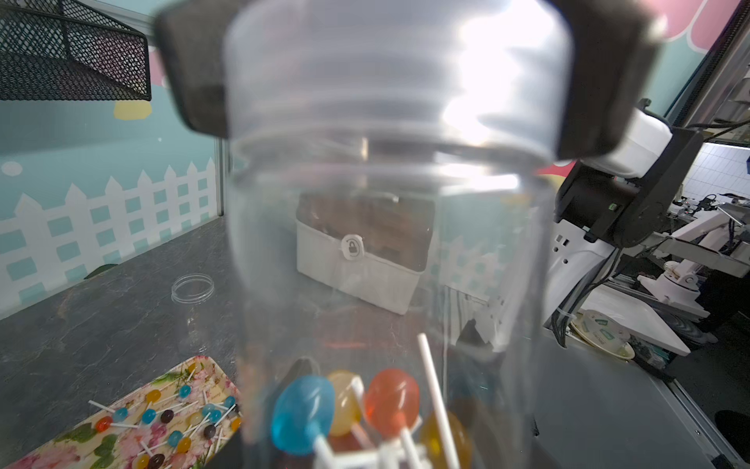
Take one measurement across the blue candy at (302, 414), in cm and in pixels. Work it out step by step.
Physical span ≈ 1.6 cm
Edge pixels: (273, 410), (332, 420)
Apparent span = √((332 − 273)² + (420 − 410)²) = 60 px
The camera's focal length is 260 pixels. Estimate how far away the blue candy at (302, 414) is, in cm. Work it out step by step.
Distance from the camera = focal length × physical span / apparent span = 260 × 1.6 / 60 = 6.9 cm
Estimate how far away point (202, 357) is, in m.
0.375
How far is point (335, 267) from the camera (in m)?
0.156
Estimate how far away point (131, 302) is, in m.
0.414
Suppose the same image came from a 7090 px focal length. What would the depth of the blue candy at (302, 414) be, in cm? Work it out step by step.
Distance from the camera = focal length × physical span / apparent span = 7090 × 1.6 / 60 = 189.1 cm
